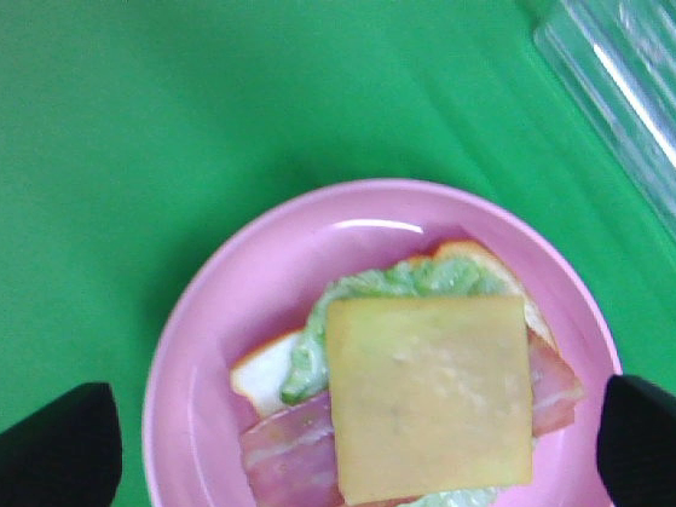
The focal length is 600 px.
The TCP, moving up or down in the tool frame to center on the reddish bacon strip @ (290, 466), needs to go nine centimetres down.
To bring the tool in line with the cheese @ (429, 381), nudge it right.
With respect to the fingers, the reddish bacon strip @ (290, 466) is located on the left.
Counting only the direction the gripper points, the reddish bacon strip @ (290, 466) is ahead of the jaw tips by ten centimetres.
